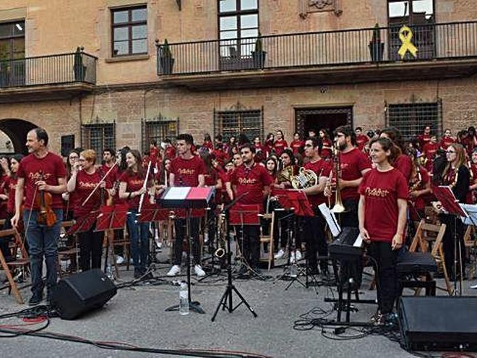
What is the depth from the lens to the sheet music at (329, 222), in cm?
648.8
